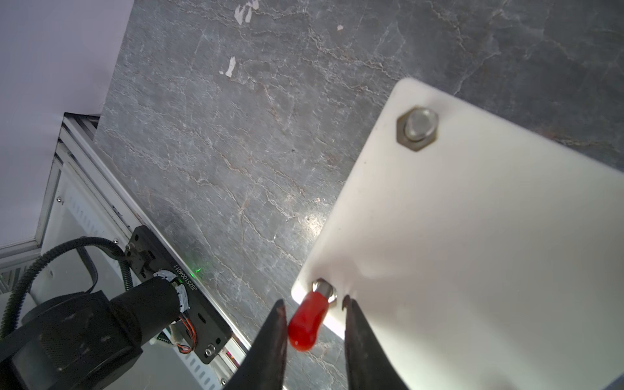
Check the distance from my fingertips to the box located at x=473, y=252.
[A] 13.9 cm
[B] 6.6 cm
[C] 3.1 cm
B
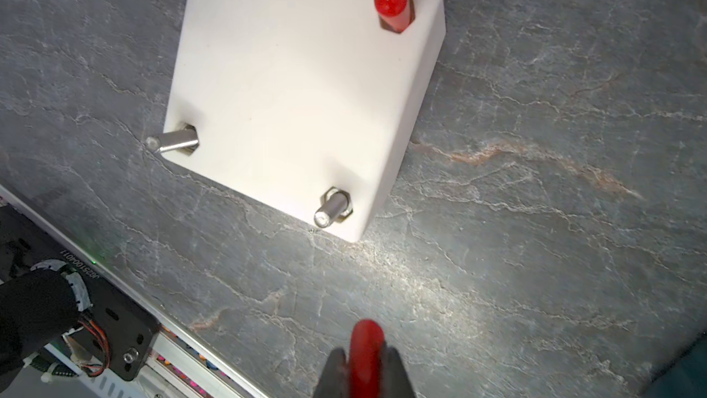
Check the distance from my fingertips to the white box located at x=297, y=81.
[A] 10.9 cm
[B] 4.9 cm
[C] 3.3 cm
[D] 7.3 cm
A
